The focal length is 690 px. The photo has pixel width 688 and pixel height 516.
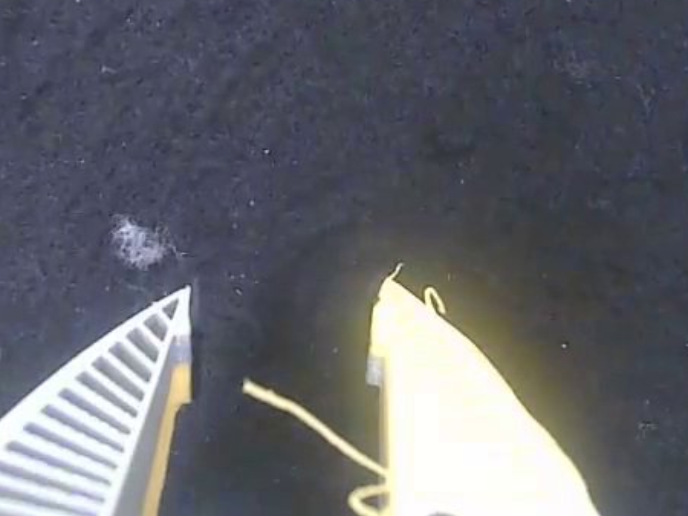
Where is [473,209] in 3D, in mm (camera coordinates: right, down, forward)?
(32, -12, 178)

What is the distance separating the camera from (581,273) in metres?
0.184

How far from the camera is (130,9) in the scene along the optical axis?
16.1 cm

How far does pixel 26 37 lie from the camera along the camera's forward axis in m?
0.153

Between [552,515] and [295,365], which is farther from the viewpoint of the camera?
[295,365]

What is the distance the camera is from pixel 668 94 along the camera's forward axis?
0.646 feet

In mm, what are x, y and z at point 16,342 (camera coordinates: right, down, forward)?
(-71, 18, 146)

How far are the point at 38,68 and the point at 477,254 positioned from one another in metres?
0.115

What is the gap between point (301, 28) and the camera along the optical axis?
0.172 meters

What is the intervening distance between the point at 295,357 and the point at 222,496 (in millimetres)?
34

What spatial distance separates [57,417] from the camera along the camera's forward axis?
10.0 cm

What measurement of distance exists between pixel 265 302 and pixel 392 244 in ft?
0.113

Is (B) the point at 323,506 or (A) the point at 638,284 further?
(A) the point at 638,284

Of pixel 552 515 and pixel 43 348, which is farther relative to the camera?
pixel 43 348

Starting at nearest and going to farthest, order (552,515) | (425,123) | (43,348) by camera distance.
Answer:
(552,515) < (43,348) < (425,123)

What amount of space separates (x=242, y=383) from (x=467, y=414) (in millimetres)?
70

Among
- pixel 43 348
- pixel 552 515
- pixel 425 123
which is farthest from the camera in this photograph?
pixel 425 123

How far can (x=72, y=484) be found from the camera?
88 millimetres

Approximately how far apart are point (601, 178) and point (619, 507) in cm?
8.1

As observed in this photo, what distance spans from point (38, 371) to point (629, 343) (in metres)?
0.142

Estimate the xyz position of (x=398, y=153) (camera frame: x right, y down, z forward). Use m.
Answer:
(0.014, -0.026, 0.175)

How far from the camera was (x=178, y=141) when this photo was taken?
160mm

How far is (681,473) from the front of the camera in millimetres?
184
